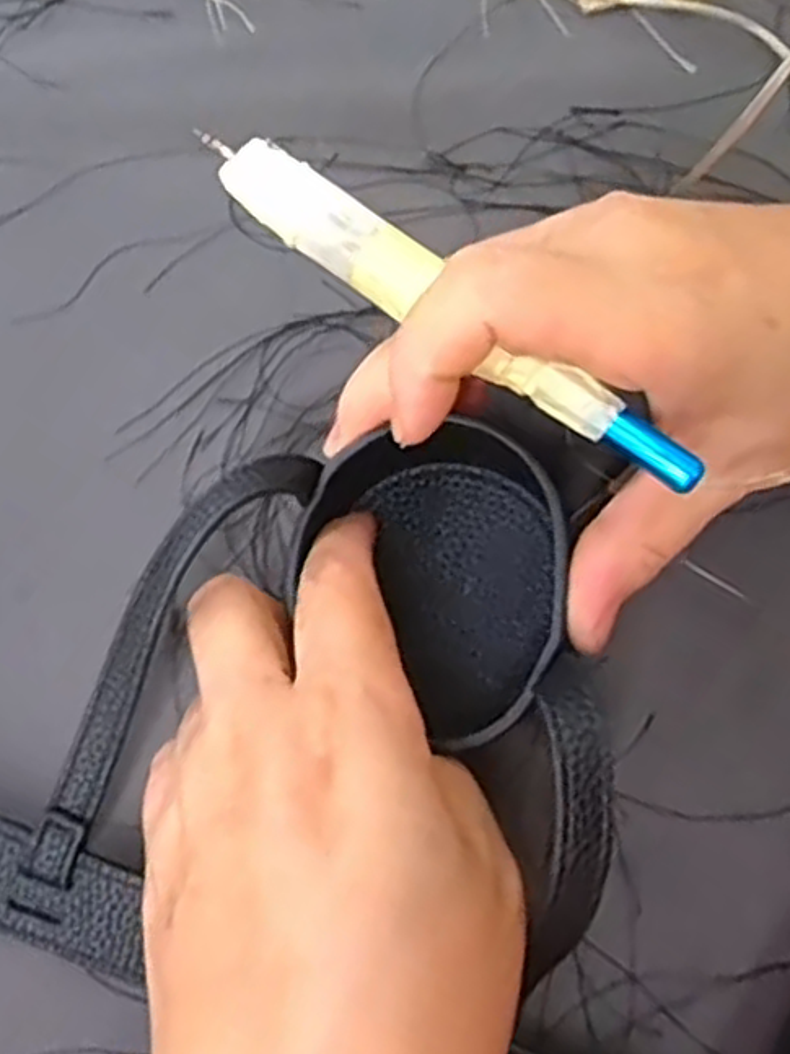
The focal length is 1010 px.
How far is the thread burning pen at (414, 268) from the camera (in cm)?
22.9
